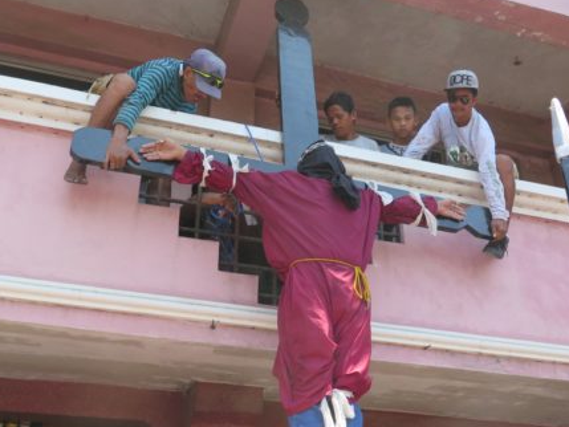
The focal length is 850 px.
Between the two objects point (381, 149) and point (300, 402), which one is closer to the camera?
point (300, 402)

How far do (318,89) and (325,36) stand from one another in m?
0.47

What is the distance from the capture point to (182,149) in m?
4.43

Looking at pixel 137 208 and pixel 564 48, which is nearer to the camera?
pixel 137 208

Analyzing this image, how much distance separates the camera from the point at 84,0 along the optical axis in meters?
6.80

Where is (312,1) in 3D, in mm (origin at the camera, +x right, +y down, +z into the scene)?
(227, -1724, 6941)

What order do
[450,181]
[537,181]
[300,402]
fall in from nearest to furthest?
[300,402] < [450,181] < [537,181]

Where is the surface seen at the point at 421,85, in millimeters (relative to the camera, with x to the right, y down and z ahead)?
(1272, -1190, 7904)

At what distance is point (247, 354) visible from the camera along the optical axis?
4.63 meters

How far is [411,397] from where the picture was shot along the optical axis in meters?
5.62

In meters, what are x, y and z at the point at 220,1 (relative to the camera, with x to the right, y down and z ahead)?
(-0.51, -1.69, 6.80)

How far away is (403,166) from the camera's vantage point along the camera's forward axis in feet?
17.4

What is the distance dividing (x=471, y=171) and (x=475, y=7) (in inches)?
66.4

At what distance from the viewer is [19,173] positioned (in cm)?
453

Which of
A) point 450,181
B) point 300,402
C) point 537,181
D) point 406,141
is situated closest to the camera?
point 300,402

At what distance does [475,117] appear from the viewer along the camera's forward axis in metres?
5.69

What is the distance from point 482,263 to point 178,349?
201cm

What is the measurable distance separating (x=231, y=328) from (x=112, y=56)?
10.8ft

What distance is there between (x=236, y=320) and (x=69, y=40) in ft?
11.2

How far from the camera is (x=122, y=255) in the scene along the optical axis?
14.7 ft

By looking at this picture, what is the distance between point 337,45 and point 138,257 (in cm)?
359

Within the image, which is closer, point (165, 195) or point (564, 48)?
point (165, 195)

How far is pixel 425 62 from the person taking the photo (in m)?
7.68
